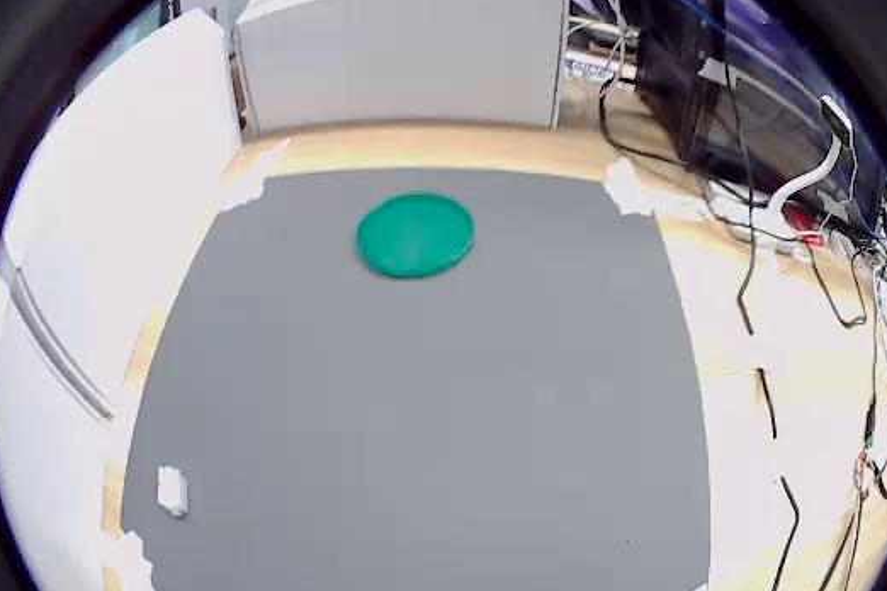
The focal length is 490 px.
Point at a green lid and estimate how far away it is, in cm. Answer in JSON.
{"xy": [413, 235], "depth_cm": 34.1}
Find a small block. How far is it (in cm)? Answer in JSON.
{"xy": [174, 489], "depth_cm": 22.7}
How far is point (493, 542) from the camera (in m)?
0.237
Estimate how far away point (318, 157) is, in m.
0.411
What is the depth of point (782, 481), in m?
0.239
